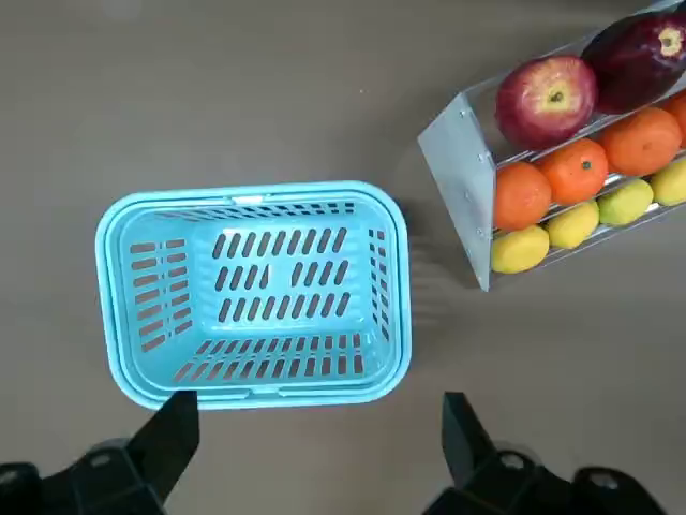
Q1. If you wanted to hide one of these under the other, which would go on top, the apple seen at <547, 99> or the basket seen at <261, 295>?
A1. the basket

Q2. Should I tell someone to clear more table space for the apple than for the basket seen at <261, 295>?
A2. no

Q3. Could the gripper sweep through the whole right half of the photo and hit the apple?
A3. yes

